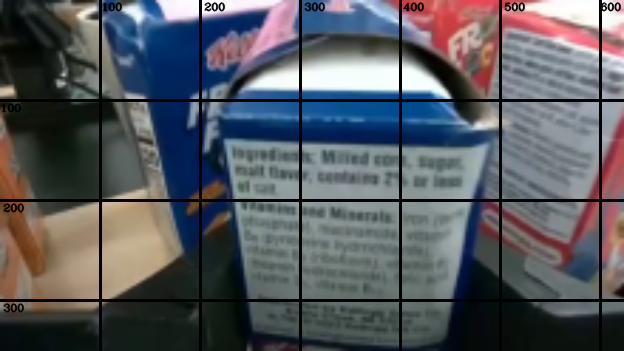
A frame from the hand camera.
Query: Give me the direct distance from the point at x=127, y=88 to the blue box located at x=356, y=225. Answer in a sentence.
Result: The blue box located at x=356, y=225 lies at a distance from the point at x=127, y=88 of about 8.9 cm.
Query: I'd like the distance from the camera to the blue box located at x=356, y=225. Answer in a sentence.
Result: The z-distance from the camera to the blue box located at x=356, y=225 is 6.4 cm.
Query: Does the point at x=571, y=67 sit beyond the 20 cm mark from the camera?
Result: no
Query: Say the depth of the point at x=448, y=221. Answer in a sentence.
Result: The point at x=448, y=221 has a depth from the camera of 6.1 cm.
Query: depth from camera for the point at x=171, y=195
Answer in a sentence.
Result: Looking through the camera, the point at x=171, y=195 is about 12.6 cm away.
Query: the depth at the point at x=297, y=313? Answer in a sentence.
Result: The distance from the camera to the point at x=297, y=313 is 7.5 cm.
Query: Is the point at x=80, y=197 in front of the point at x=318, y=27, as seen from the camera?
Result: no
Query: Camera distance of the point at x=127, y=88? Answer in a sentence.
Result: From where the picture was taken, the point at x=127, y=88 is about 11.8 cm away.
